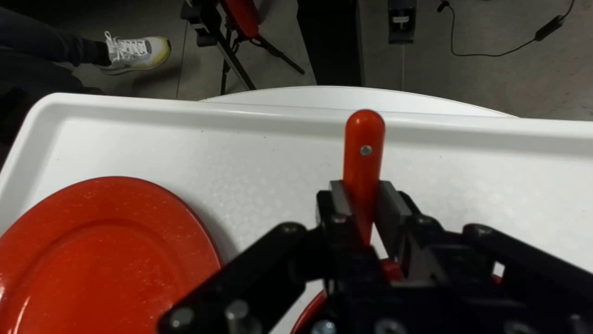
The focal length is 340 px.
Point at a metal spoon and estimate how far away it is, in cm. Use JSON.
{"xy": [364, 162], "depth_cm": 15.2}
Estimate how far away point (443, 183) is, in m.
0.260
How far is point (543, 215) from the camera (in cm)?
23.7
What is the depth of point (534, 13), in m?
1.160
